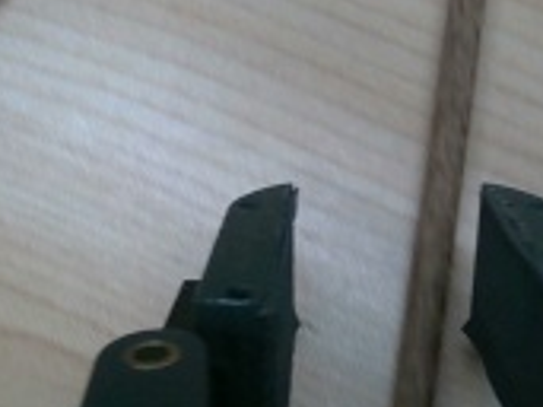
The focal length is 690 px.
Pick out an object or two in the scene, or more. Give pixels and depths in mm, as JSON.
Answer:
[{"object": "single stick", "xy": [449, 135], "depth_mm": 123}]

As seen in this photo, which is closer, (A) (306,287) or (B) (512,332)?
(B) (512,332)

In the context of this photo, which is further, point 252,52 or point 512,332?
point 252,52

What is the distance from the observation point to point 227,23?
13.4cm

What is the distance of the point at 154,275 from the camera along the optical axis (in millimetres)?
119

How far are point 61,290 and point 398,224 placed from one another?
58 millimetres

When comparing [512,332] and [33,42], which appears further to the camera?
[33,42]

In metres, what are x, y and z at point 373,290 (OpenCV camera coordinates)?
(0.017, 0.015, 0.116)

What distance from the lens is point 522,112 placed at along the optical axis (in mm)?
125

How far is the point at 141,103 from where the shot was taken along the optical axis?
5.10 inches

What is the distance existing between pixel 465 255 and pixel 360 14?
0.05 metres

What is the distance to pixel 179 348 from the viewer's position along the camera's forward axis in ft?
0.23

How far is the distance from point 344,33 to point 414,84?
0.02 m

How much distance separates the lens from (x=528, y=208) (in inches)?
3.42

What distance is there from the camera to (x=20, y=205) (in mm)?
124

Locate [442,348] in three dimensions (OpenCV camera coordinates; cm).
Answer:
(2.8, 2.4, 11.2)

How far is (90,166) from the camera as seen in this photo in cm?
12.6

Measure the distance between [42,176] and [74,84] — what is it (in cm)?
1.9
